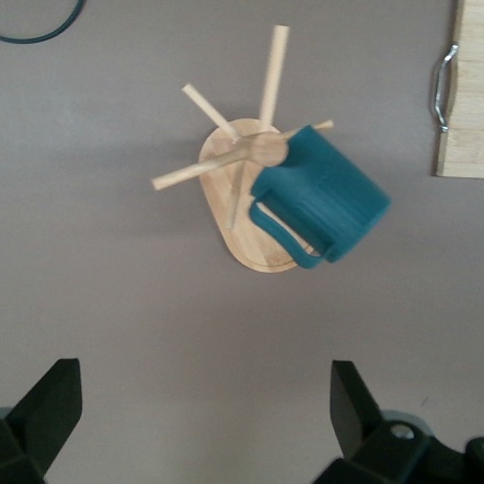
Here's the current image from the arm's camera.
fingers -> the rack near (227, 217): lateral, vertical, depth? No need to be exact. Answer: 2 mm to the right, 37 mm up, 423 mm forward
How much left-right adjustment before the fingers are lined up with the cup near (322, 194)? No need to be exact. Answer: 80 mm to the right
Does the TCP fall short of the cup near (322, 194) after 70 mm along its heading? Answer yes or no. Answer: yes
